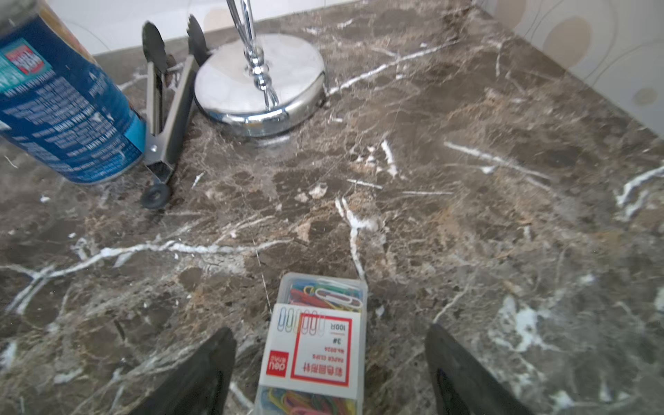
> Give me the depth of the point at (546, 259).
6.3 inches
> Estimate the camera's range to the point at (125, 13).
13.3 inches
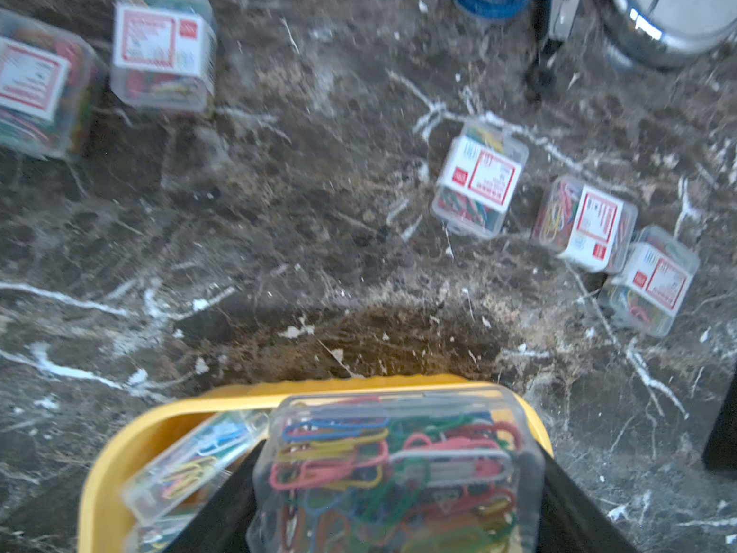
> Give me the depth of the point at (90, 414).
8.8 inches
> Estimate the camera's range to the point at (512, 347).
9.6 inches
